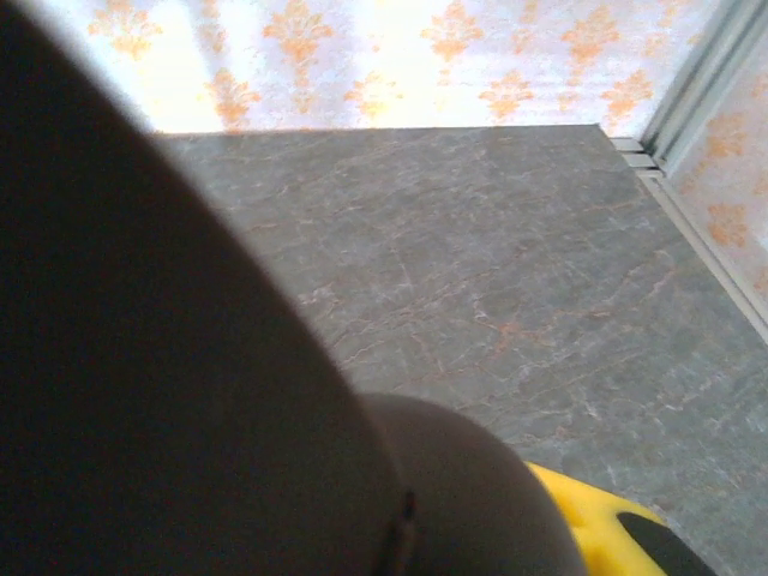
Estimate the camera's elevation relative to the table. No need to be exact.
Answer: 29 cm
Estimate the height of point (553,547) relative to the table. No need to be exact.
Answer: 24 cm
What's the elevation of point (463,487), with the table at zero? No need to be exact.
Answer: 25 cm
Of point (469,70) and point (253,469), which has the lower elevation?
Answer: point (469,70)
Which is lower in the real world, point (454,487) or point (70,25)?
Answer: point (70,25)
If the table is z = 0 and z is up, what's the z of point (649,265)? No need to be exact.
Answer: 0 cm
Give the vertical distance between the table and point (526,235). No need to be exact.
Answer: 0 cm
